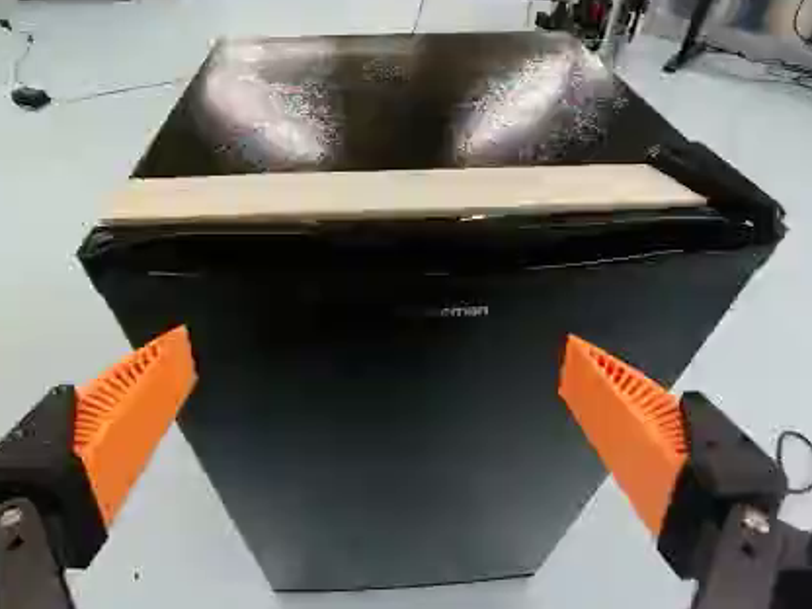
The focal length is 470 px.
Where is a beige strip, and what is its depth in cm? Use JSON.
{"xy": [594, 188], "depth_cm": 35.7}
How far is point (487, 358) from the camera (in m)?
0.393
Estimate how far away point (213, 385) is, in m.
0.403
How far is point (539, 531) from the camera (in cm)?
68.2
